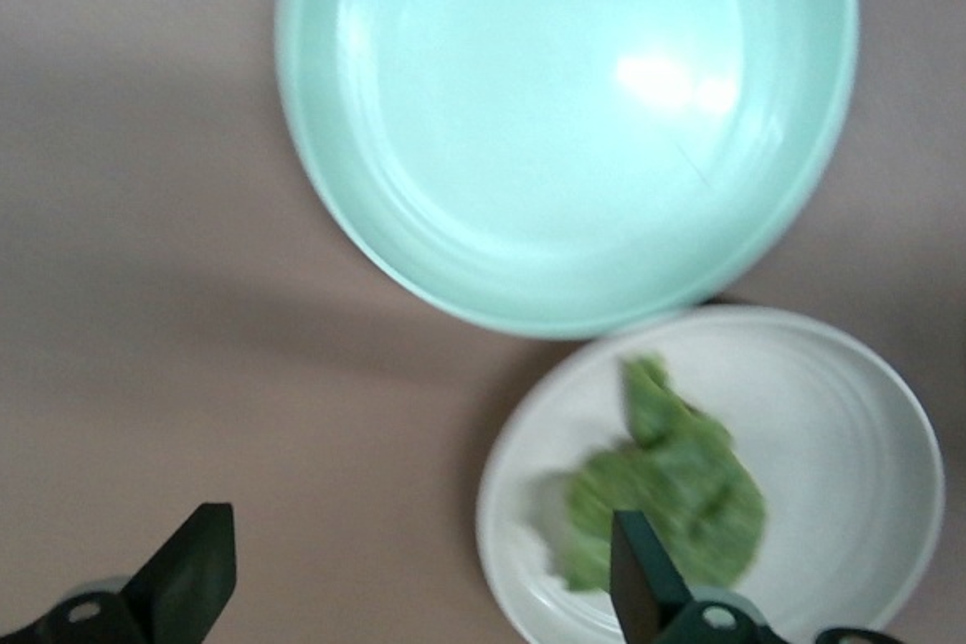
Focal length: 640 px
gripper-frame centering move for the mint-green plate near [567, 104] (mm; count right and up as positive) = [50, 129]
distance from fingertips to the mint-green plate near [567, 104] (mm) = 166
